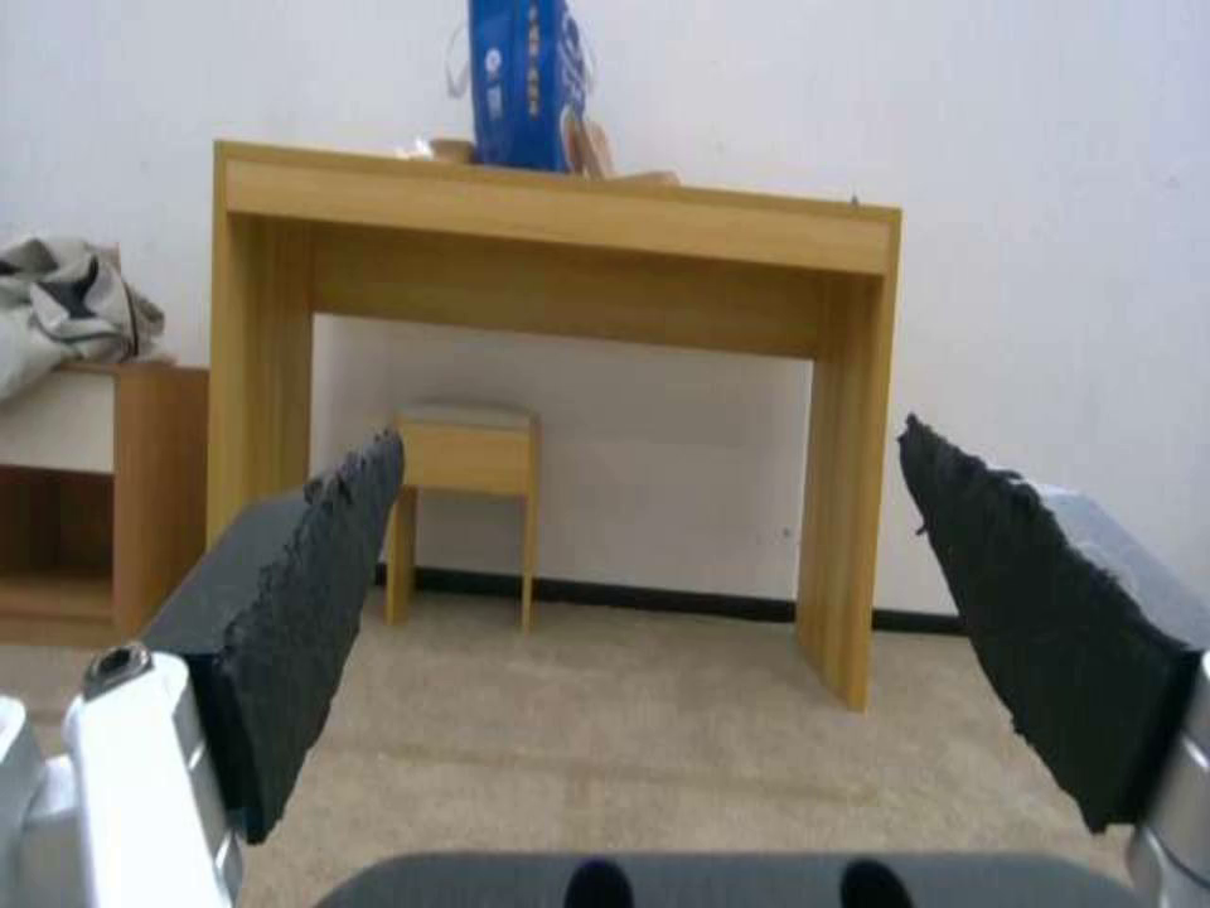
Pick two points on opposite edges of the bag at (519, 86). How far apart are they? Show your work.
True size ≈ 25.6 cm
Edge pixels: (472, 86), (585, 86)
Size in the image = 585 - 472 = 113 px
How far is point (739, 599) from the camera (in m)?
1.745
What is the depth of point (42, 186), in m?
1.696
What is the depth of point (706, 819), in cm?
92.0
